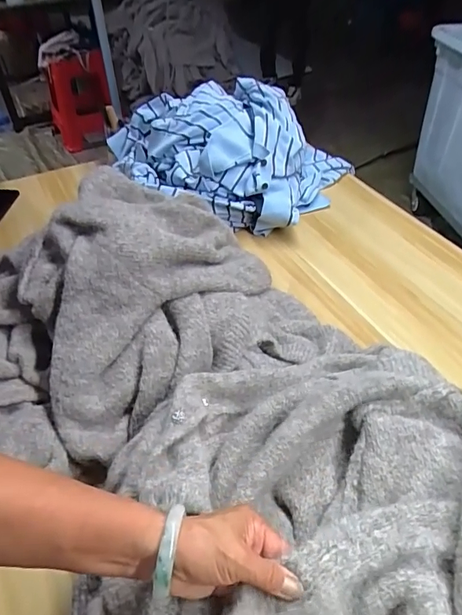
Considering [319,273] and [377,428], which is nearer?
[377,428]

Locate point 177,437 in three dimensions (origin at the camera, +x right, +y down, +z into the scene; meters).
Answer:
(-0.059, 0.143, 0.491)

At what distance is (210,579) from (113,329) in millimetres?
377

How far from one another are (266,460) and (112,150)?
1.009m

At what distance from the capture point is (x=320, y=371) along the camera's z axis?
1.987 feet

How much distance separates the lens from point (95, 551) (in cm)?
34.3

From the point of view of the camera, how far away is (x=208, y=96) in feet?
3.344

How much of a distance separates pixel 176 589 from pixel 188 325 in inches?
14.17

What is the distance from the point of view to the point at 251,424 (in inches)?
20.32

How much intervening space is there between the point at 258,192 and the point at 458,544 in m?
0.738

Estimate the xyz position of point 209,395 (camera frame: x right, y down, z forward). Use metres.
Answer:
(-0.028, 0.115, 0.582)

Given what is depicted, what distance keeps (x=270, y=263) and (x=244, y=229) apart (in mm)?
123

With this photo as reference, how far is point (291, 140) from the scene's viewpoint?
990mm

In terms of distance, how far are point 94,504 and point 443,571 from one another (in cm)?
29.3

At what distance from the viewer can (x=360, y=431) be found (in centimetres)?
47.9

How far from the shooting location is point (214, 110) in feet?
3.278

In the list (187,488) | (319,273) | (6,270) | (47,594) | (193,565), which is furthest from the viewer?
(319,273)

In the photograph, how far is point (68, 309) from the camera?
64.1 centimetres

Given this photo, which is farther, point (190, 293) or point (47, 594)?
point (190, 293)

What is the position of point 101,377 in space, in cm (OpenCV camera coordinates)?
(-18.1, 9.9, 62.8)

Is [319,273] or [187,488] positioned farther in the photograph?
[319,273]

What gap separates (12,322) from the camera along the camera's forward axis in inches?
27.94

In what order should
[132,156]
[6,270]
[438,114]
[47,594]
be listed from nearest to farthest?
[47,594]
[6,270]
[132,156]
[438,114]
